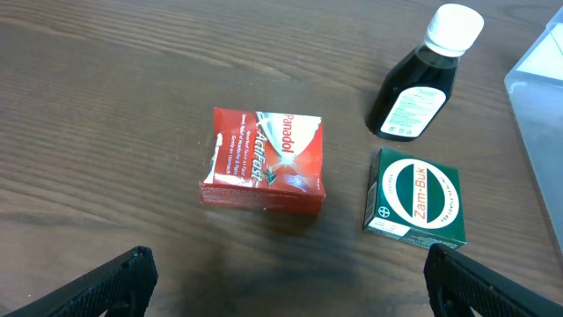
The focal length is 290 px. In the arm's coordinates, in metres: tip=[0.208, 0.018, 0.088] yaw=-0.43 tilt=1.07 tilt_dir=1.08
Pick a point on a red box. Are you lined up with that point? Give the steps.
Red box: at (265, 175)
Going straight down, the gripper lands at: (264, 305)
Gap right in the picture ≈ -0.004 m
Gap up in the picture ≈ 0.074 m
Picture right, in the arm's axes = (cos(yaw), sin(yaw)) = (cos(-0.43), sin(-0.43)) = (0.909, -0.417)
Picture up, in the arm's axes = (-sin(yaw), cos(yaw)) = (0.417, 0.909)
Move = gap right × picture right + gap up × picture up = -0.004 × (0.909, -0.417) + 0.074 × (0.417, 0.909) = (0.027, 0.069) m
Goal = tip + move = (0.208, 0.018) + (0.027, 0.069) = (0.235, 0.087) m
Length of the move = √(0.027² + 0.069²) = 0.074 m
Lined up (within 0.02 m)? 0.074 ≥ 0.02, so no
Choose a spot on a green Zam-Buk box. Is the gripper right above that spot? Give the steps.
Green Zam-Buk box: at (413, 203)
Going straight down, the gripper lands at: (264, 305)
Gap right in the picture ≈ 0.101 m
Gap up in the picture ≈ 0.061 m
Picture right, in the arm's axes = (cos(yaw), sin(yaw)) = (cos(-0.43), sin(-0.43)) = (0.909, -0.417)
Picture up, in the arm's axes = (-sin(yaw), cos(yaw)) = (0.417, 0.909)
Move = gap right × picture right + gap up × picture up = 0.101 × (0.909, -0.417) + 0.061 × (0.417, 0.909) = (0.117, 0.013) m
Goal = tip + move = (0.208, 0.018) + (0.117, 0.013) = (0.325, 0.031) m
Length of the move = √(0.117² + 0.013²) = 0.118 m
Lined up (within 0.02 m)? 0.118 ≥ 0.02, so no
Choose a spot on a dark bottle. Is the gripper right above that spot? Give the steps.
Dark bottle: at (417, 87)
Going straight down, the gripper lands at: (264, 305)
Gap right in the picture ≈ 0.104 m
Gap up in the picture ≈ 0.138 m
Picture right, in the arm's axes = (cos(yaw), sin(yaw)) = (cos(-0.43), sin(-0.43)) = (0.909, -0.417)
Picture up, in the arm's axes = (-sin(yaw), cos(yaw)) = (0.417, 0.909)
Move = gap right × picture right + gap up × picture up = 0.104 × (0.909, -0.417) + 0.138 × (0.417, 0.909) = (0.152, 0.082) m
Goal = tip + move = (0.208, 0.018) + (0.152, 0.082) = (0.360, 0.100) m
Length of the move = √(0.152² + 0.082²) = 0.173 m
Lined up (within 0.02 m)? 0.173 ≥ 0.02, so no
